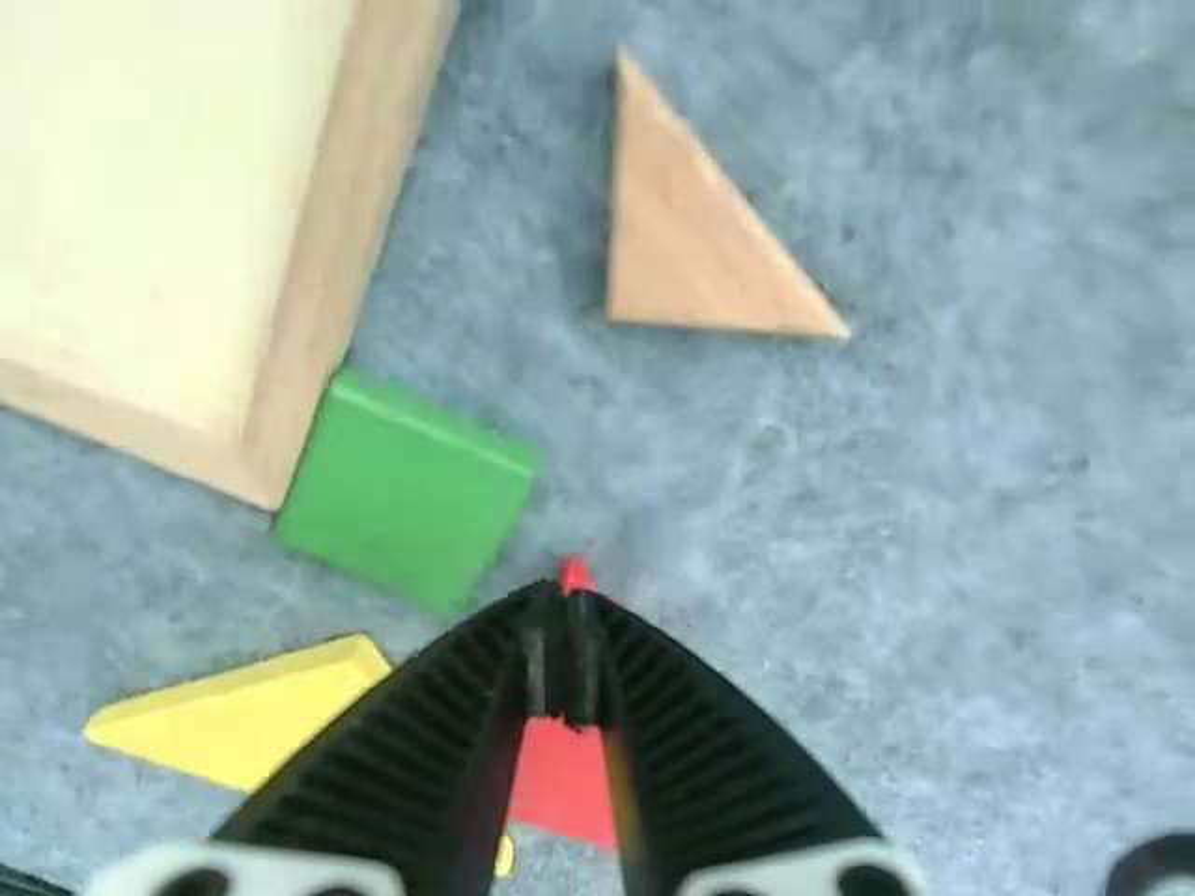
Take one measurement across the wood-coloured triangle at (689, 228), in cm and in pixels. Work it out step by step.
True size ≈ 2.2 cm
Opposite edges: (606, 295), (738, 189)
Apparent size = √((738 - 606)² + (295 - 189)²) = 169 px
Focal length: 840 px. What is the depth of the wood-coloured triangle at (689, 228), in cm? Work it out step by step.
Depth = focal length · true size / apparent size = 840 · 2.2 / 169 = 10.9 cm
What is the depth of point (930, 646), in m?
0.157
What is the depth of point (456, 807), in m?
0.084
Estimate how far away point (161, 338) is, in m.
0.132
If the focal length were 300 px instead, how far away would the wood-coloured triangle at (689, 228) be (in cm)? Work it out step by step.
Depth = focal length · true size / apparent size = 300 · 2.2 / 169 = 3.9 cm
